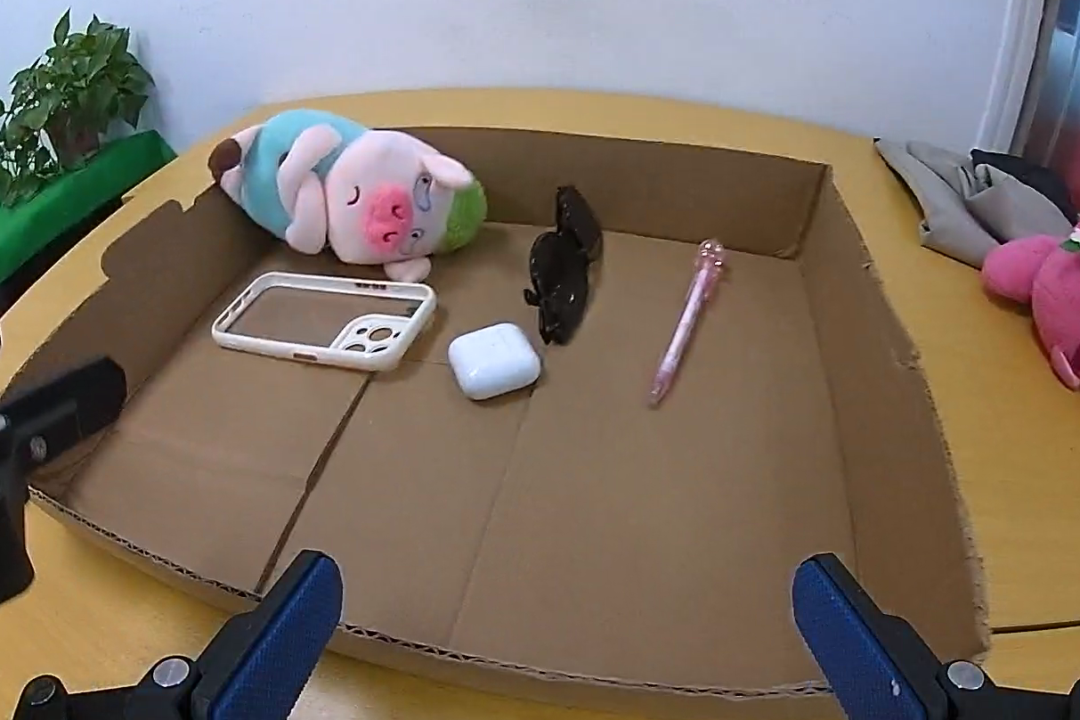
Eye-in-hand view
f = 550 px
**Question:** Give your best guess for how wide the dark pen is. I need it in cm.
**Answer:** I can't spot any dark pen.

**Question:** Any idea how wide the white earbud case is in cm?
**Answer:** Edge to edge, the white earbud case spans 4.4 centimetres.

